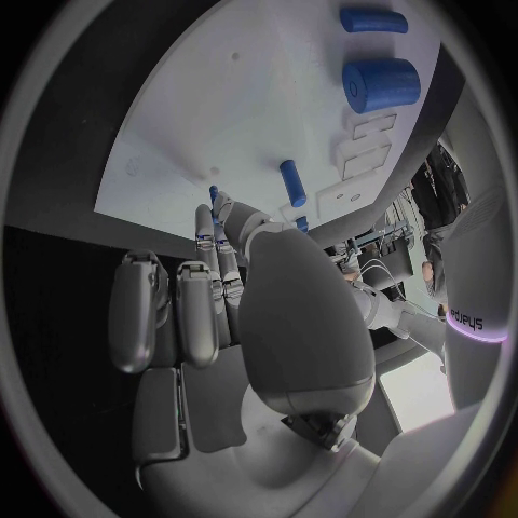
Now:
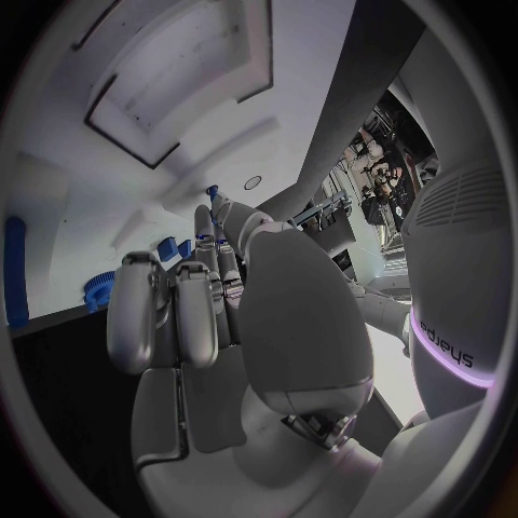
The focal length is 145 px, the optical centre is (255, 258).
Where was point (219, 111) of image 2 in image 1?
[365, 171]
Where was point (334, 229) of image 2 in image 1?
[393, 258]
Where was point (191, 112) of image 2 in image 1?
[359, 171]
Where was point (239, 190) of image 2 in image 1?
[346, 202]
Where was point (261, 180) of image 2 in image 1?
[357, 199]
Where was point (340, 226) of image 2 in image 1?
[399, 256]
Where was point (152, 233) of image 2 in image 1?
[301, 212]
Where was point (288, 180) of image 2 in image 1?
[368, 202]
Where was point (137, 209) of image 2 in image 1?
[307, 195]
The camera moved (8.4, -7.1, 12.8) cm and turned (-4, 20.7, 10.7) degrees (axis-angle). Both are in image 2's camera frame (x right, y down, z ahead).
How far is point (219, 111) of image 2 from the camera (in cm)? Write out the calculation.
Same point in image 1: (365, 171)
Lens distortion: too large to triangulate
Estimated depth ~ 5.4 cm
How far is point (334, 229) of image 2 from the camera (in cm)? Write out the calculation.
Same point in image 1: (393, 258)
Lens distortion: too large to triangulate
Estimated depth ~ 132.3 cm
